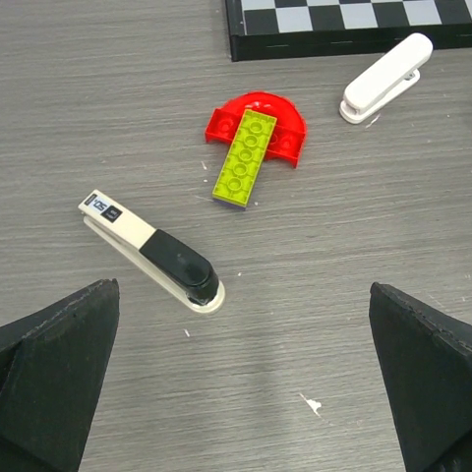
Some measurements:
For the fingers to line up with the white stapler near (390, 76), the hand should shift 0.140 metres to the right.
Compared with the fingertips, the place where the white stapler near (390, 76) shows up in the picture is higher.
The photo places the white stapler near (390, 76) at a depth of 0.412 metres.
